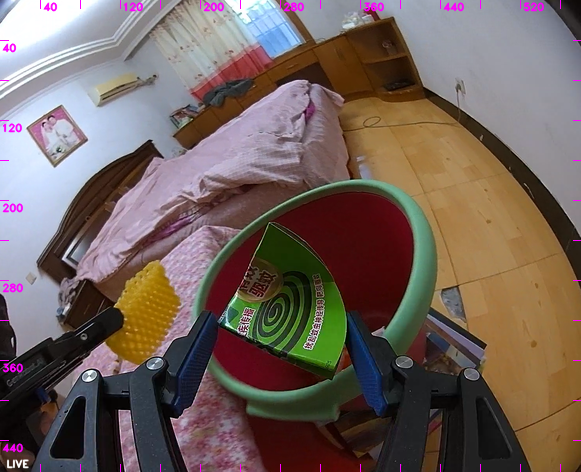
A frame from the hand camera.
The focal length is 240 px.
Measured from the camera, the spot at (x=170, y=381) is 0.065 m away.
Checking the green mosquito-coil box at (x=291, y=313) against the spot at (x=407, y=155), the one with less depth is the green mosquito-coil box at (x=291, y=313).
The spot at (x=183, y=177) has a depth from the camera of 1.360 m.
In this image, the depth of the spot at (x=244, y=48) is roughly 2.428 m.
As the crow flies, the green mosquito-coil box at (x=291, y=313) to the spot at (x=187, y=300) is 0.249 m.
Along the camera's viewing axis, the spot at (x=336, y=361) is 0.092 m out.
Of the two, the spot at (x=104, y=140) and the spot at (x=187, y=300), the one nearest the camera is the spot at (x=187, y=300).
